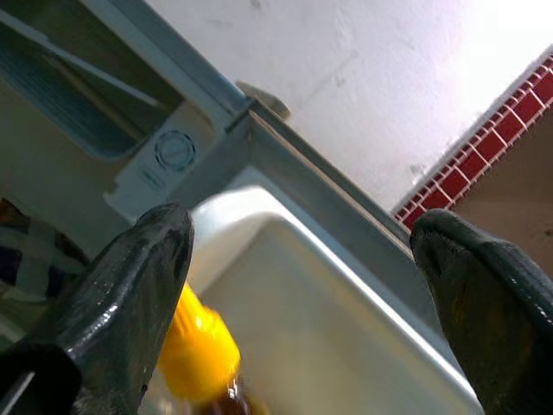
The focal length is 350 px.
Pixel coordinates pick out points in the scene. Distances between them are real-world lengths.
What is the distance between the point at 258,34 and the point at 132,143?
13.12 inches

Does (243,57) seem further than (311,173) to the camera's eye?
Yes

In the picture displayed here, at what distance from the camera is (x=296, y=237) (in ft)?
0.641

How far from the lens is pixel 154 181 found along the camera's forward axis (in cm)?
35.9

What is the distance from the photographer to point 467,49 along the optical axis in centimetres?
63.8

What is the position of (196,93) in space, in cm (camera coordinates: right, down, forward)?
(-6.7, -9.4, 29.8)

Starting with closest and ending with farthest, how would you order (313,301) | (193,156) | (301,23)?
(313,301) < (193,156) < (301,23)

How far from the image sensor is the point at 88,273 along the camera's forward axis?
0.064 meters

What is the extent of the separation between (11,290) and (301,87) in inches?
20.29

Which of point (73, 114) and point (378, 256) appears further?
point (73, 114)

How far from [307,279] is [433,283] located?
10.9 centimetres

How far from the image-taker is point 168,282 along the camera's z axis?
0.266 feet

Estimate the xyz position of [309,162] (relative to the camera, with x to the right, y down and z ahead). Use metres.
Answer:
(0.024, -0.027, 0.233)

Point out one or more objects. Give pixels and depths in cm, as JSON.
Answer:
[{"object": "yellow-capped bottle", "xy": [200, 350], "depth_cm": 12.2}, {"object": "thermostat dial", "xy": [174, 151], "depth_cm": 35.6}]

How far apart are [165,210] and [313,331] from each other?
13.4 cm

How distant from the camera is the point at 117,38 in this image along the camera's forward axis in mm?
299

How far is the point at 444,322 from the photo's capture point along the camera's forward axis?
0.281 ft

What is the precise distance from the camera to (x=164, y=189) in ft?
1.180
